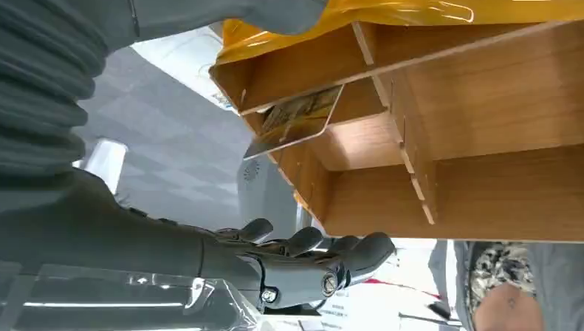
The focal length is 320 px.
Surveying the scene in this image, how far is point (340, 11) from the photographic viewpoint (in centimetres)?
14.2

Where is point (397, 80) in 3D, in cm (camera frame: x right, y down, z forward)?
(6.3, -5.0, 19.0)

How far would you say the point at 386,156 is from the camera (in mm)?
269

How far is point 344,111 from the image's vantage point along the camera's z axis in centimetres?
19.1

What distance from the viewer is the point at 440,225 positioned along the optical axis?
0.230 metres

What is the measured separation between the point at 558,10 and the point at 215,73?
17.2cm

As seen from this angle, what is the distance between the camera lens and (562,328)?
1.891 feet

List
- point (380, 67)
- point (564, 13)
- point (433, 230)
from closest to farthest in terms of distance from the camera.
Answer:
1. point (564, 13)
2. point (380, 67)
3. point (433, 230)

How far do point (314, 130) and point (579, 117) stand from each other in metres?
0.169

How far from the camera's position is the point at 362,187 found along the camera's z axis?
0.281 metres

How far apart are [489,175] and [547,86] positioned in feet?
0.225

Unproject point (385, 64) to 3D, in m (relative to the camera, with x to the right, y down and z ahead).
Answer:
(0.046, -0.050, 0.157)

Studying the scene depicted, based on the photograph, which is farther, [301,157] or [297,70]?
[301,157]

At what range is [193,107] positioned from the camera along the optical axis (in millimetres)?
1980

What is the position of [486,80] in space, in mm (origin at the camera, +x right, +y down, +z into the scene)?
(119, -52, 193)

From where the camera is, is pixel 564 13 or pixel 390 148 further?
pixel 390 148

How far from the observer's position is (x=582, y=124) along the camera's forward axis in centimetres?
19.3

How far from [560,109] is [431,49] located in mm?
111

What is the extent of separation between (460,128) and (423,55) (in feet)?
0.324

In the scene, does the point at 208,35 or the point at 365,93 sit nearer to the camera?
the point at 365,93

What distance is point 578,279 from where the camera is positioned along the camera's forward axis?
58.3 cm

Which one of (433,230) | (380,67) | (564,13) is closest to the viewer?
(564,13)
